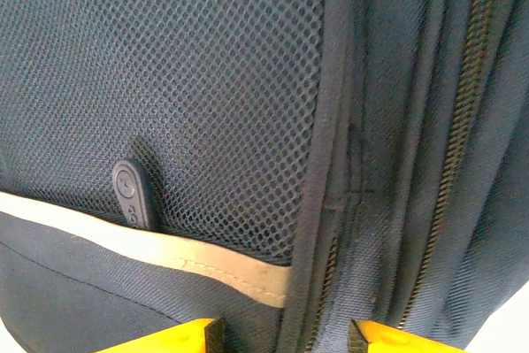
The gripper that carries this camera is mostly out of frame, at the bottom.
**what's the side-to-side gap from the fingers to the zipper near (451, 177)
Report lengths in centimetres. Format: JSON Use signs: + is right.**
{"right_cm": 4.2}

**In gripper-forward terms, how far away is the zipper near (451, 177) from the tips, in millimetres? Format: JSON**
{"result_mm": 14}

